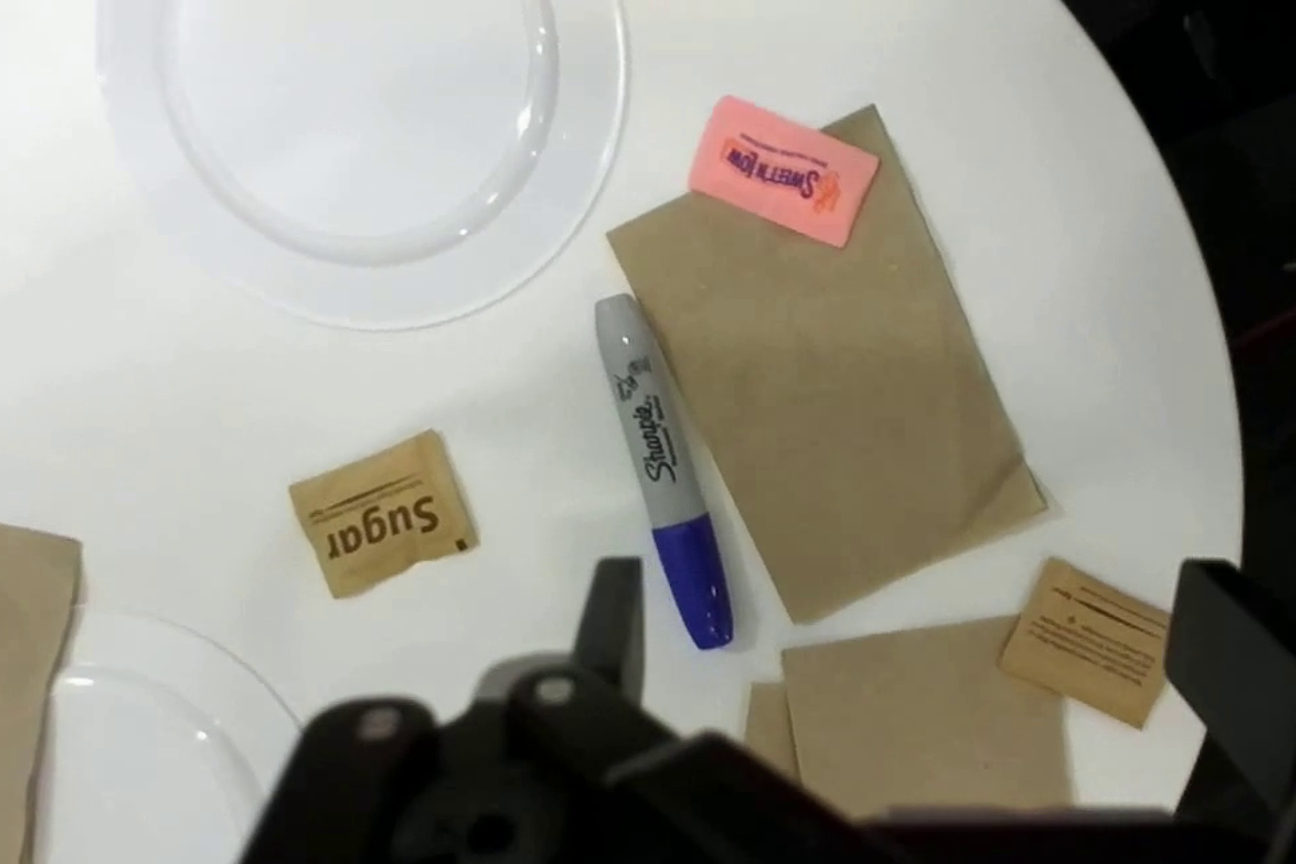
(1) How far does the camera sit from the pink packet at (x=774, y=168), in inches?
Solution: approx. 13.9 in
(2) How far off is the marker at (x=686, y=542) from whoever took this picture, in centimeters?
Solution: approx. 36.5 cm
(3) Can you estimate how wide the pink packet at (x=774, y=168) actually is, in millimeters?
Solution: approx. 34 mm
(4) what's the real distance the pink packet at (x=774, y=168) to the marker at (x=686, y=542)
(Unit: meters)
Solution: approx. 0.140 m
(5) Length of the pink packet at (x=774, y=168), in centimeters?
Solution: approx. 6.2 cm
